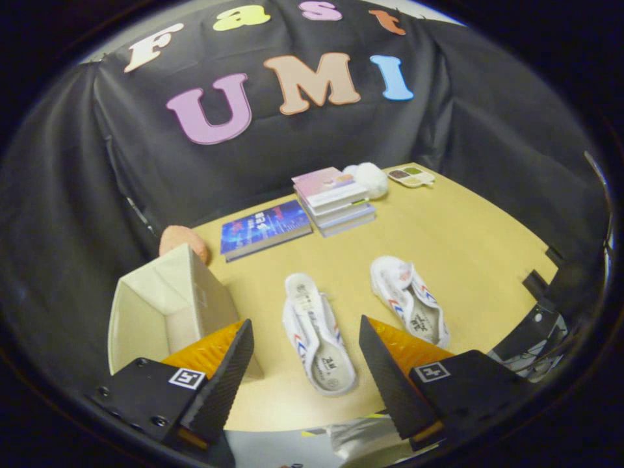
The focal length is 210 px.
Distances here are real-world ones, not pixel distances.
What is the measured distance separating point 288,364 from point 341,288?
20.0 cm

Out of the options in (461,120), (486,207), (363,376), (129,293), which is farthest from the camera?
(461,120)

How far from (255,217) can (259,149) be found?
354 mm

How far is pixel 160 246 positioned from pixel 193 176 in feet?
1.25

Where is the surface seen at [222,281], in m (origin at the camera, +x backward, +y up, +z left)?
(-0.495, -0.138, 0.226)

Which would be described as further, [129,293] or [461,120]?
[461,120]

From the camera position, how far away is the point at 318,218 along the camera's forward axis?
54.8 cm

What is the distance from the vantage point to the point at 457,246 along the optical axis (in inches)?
16.88

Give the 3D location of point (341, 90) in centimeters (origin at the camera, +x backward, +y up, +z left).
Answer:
(-68.5, 68.7, -12.7)

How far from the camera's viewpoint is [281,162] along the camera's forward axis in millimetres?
834

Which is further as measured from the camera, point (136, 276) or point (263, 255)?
point (263, 255)

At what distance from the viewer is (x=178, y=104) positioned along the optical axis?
21.59 inches

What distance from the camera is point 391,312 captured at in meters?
0.34

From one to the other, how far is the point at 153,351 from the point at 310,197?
585 millimetres

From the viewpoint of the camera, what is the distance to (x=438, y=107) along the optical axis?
0.75m

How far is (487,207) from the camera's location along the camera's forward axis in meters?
0.51

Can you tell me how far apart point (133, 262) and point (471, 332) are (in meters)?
1.13

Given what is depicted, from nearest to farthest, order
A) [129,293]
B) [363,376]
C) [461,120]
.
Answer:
[363,376] < [129,293] < [461,120]

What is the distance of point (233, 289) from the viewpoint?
1.534 ft

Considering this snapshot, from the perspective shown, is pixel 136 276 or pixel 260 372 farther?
pixel 136 276

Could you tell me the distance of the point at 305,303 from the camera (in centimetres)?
31.8

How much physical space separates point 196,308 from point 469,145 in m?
1.29

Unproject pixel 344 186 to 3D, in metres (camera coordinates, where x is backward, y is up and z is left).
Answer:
(-0.595, 0.158, -0.095)
